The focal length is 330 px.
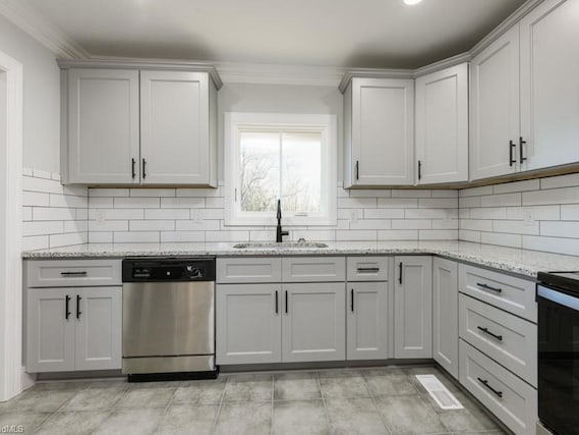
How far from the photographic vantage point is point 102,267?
7.34ft

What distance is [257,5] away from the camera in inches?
81.3

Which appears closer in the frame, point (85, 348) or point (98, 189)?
point (85, 348)

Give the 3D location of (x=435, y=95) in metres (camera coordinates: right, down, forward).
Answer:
(1.12, -0.94, 2.48)

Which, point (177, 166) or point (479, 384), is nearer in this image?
point (479, 384)

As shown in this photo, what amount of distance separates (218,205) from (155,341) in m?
1.18

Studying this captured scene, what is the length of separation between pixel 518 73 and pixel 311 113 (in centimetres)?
158

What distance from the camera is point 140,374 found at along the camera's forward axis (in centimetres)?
228

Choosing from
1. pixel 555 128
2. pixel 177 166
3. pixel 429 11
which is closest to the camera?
pixel 555 128

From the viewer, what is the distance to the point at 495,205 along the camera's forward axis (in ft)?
8.17

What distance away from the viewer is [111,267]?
2.24 m

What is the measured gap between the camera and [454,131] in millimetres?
2373

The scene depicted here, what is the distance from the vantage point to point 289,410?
191 centimetres

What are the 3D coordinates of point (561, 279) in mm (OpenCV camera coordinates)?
(1059, 242, 1228)

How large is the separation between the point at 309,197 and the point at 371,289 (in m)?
1.05

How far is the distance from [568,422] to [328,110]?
256 centimetres

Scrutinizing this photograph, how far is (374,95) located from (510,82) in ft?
3.13

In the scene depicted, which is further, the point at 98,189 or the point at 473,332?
the point at 98,189

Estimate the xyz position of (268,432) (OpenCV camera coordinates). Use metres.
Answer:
(-0.11, 1.13, 1.72)

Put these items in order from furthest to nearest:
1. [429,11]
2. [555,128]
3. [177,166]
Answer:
[177,166], [429,11], [555,128]

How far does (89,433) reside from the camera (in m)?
1.76

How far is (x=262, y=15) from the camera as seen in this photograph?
2162 mm

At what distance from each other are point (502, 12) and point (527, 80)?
0.65 m
